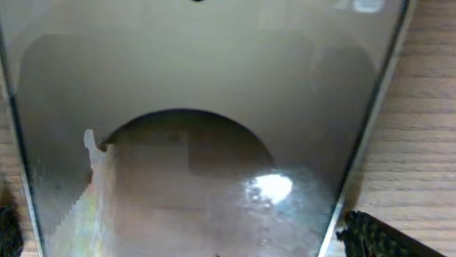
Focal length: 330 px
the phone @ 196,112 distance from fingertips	3.8 cm.
